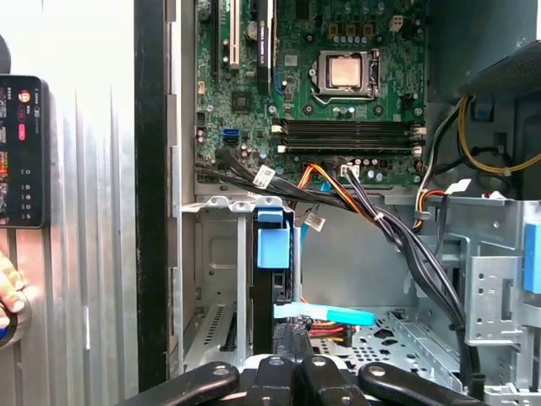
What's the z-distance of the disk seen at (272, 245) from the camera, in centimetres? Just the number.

22.2

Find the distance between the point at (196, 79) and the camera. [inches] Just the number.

13.9

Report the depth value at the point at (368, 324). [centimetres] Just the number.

22.2

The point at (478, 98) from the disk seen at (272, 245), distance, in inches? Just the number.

12.0

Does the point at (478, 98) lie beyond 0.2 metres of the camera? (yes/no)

Yes

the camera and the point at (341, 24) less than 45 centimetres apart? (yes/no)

Yes

